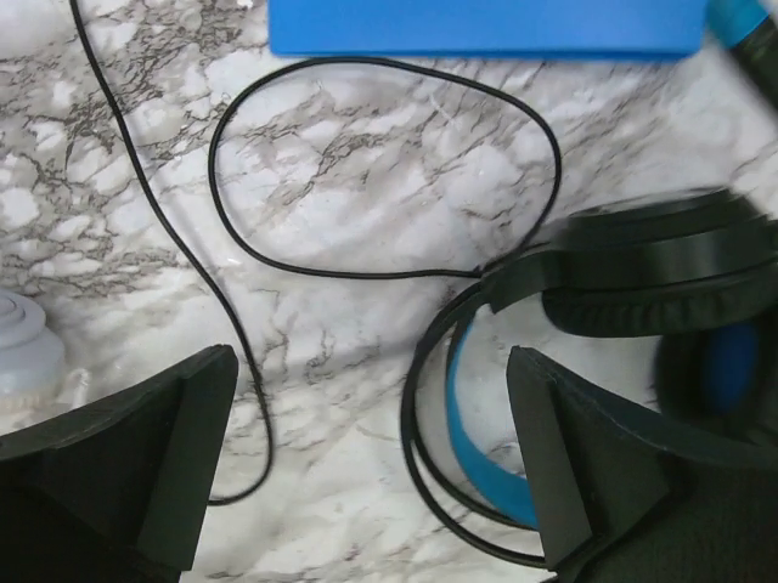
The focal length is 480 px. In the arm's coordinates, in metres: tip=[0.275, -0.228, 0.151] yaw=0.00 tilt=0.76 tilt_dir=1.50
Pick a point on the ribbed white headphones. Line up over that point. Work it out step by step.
Ribbed white headphones: pixel (21, 346)
Where the gripper would land: (365, 302)
Error right in the picture ≈ -0.174 m
Error up in the picture ≈ -0.017 m
Picture right, in the arm's axes = (cos(yaw), sin(yaw)) = (cos(0.00), sin(0.00)) = (1.000, 0.000)
Picture up, in the arm's axes = (-sin(yaw), cos(yaw)) = (0.000, 1.000)
Move = error right × picture right + error up × picture up = -0.174 × (1.000, 0.000) + (-0.017) × (0.000, 1.000) = (-0.174, -0.017) m
Target = tip + move = (0.275, -0.228) + (-0.174, -0.017) = (0.101, -0.245) m
Length of the move = √((-0.174)² + (-0.017)²) = 0.175 m
Already lined up (within 0.02 m)? 0.175 ≥ 0.02, so no
